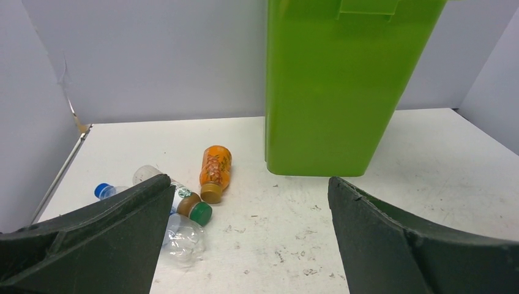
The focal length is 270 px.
In the camera image, which side of the orange bottle is the hand on: right or left?

right

left or right: which way does the label go to reach the bin at (346, 44)?

right

Looking at this image, is the green cap at (201, 214) to the left of the gripper?

yes

gripper goes 3 inches forward, fingertips short of the green cap at (201, 214)?

yes

